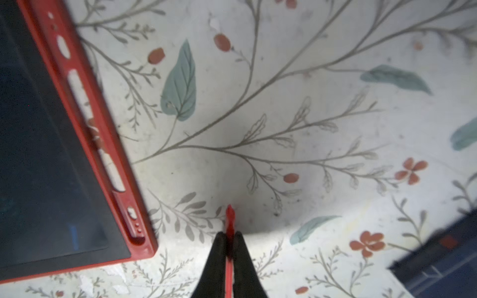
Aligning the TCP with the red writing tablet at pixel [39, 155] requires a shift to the left.
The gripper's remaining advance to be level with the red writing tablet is 14 millimetres.
